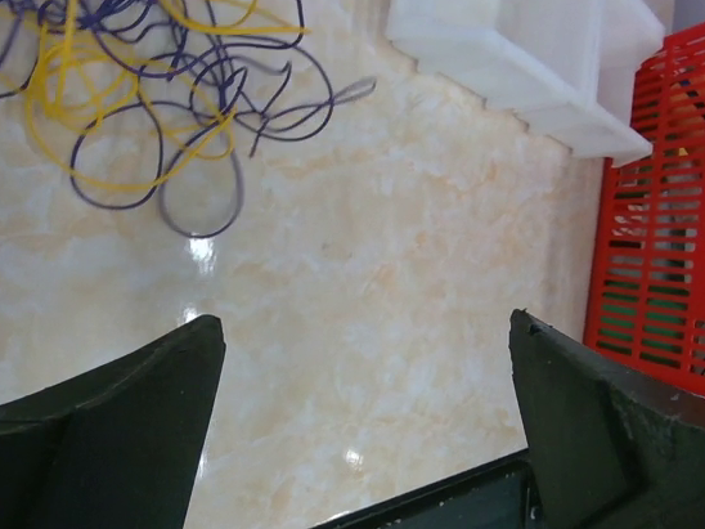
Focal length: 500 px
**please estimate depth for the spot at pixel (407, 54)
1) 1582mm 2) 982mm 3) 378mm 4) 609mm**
3

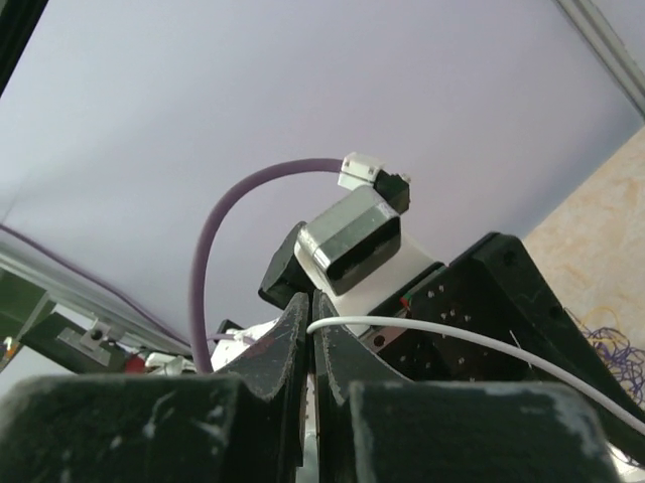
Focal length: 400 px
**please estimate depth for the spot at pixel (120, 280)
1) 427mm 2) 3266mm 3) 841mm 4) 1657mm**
3

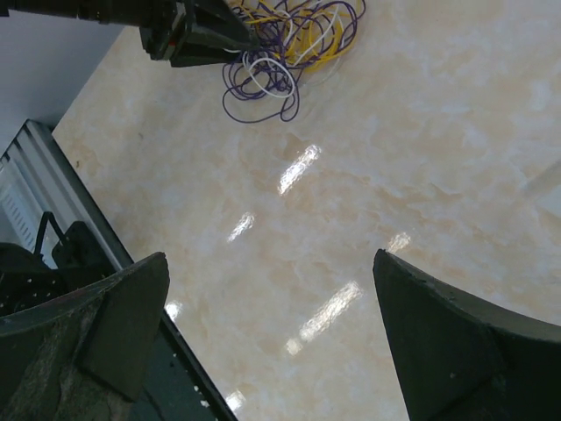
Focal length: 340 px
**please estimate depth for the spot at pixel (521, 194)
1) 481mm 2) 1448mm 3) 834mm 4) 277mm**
4

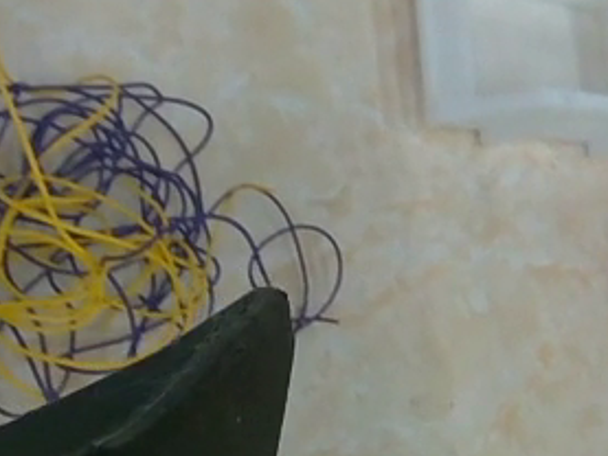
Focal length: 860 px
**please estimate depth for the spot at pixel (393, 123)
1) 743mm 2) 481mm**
2

